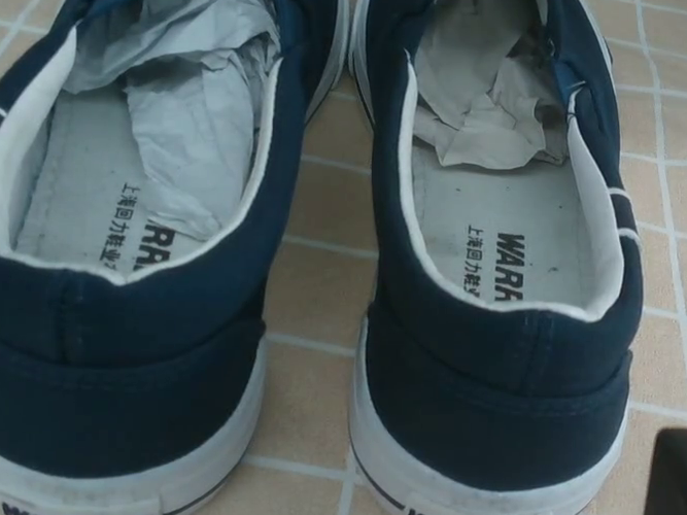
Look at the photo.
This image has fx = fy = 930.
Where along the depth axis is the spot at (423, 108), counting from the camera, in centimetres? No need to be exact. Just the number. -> 31
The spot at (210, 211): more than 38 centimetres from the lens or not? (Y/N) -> N.
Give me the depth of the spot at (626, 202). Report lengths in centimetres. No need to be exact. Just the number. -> 22
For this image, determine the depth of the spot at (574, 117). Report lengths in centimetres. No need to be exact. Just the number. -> 25
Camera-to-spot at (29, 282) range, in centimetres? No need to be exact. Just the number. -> 18
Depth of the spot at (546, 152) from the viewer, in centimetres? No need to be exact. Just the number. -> 29
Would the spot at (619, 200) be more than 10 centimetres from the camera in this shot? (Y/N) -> Y.
